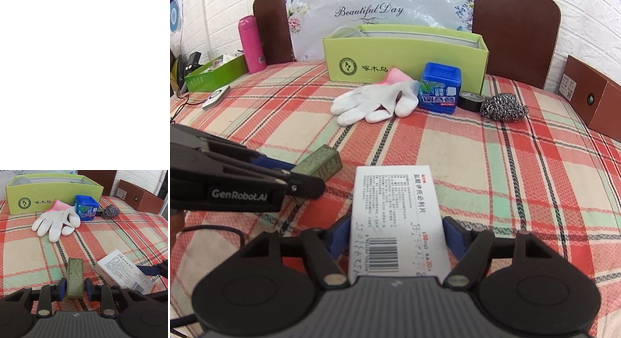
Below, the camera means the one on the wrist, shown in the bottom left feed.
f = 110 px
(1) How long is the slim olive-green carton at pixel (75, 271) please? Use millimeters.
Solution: 59 mm
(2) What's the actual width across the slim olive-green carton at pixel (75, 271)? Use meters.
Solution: 0.022 m
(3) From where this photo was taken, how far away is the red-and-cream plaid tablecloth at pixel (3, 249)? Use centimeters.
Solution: 18.6 cm
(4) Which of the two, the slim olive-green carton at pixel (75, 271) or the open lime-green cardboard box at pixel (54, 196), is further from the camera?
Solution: the open lime-green cardboard box
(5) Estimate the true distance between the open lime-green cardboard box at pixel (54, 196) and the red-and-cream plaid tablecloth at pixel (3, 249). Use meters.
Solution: 0.188 m
